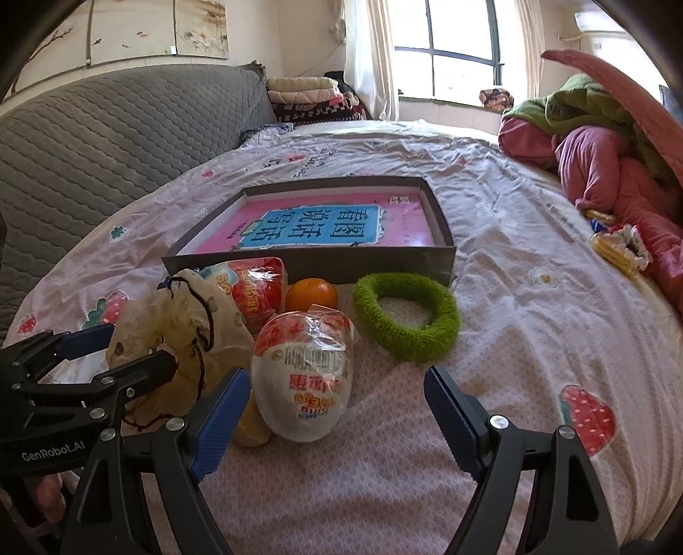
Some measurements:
Which one is closer to the lens, the surface at x=299, y=415 or the surface at x=356, y=397, in this image?
[a] the surface at x=299, y=415 [b] the surface at x=356, y=397
a
i need the depth for the surface at x=395, y=344
[a] 0.04 metres [b] 0.15 metres [c] 0.07 metres
b
distance from camera to the surface at x=485, y=230?
[a] 0.19 metres [b] 0.39 metres [c] 0.27 metres [d] 0.13 metres
c
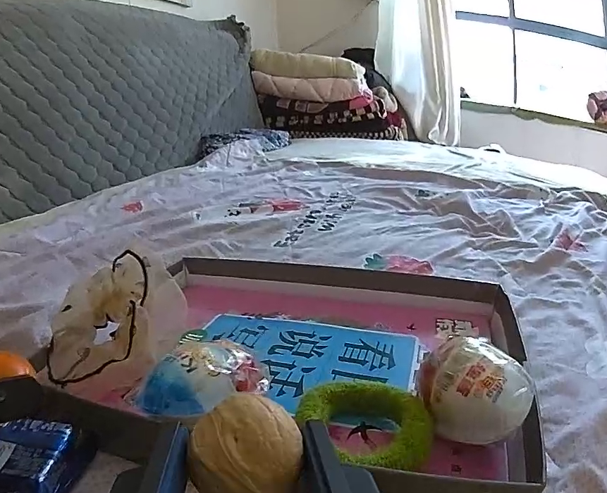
Which one is closer to the lens, the surface at x=218, y=175 or the surface at x=136, y=172, in this image?
[a] the surface at x=136, y=172 [b] the surface at x=218, y=175
b
i need the depth for the surface at x=340, y=440
[a] 0.09 metres [b] 0.21 metres [c] 0.14 metres [d] 0.06 metres
b
distance from camera to the surface at x=40, y=114?
[a] 0.58 metres [b] 0.82 metres
b
